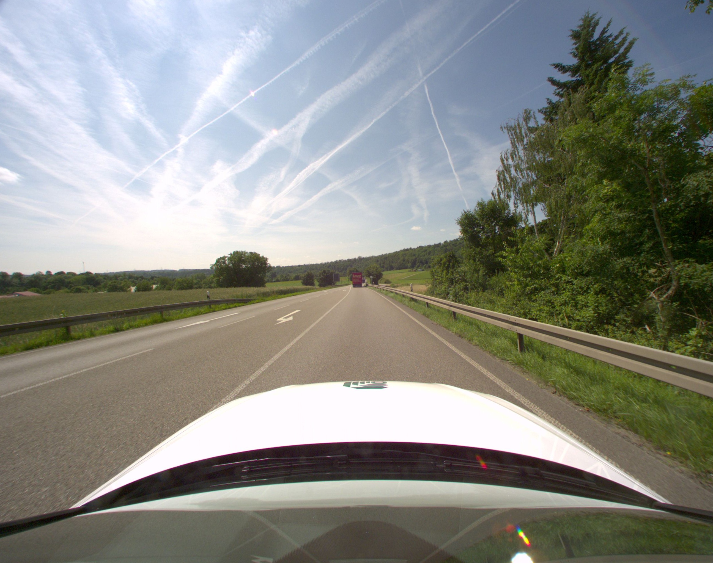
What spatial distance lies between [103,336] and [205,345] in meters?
5.50

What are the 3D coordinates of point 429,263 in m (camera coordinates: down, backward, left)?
(-1.51, -24.88, -6.36)

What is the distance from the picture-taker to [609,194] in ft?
23.6

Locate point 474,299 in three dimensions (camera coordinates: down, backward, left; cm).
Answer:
(117, -1626, -688)

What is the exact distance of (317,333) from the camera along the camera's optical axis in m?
7.99

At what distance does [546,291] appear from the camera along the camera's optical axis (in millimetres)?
10088

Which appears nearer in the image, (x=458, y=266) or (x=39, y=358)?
(x=39, y=358)

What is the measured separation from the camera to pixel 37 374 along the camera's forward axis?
16.6 ft

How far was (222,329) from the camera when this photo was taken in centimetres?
922

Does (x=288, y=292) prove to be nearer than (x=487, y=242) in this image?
No

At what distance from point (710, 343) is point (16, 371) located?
606 inches

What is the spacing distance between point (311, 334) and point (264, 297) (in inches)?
792

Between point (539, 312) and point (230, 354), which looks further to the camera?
point (539, 312)

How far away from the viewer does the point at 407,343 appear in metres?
6.44

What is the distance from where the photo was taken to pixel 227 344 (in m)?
6.83

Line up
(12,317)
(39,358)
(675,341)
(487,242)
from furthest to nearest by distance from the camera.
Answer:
(487,242)
(12,317)
(39,358)
(675,341)

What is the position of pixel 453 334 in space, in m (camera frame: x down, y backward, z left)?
(1.50, -7.34, -2.54)

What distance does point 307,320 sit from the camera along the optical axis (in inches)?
414

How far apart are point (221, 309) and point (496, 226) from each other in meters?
24.8

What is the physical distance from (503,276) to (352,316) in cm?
1466

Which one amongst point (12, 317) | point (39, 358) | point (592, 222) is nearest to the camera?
point (39, 358)

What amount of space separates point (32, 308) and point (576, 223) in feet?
124

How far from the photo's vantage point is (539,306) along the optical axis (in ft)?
33.1
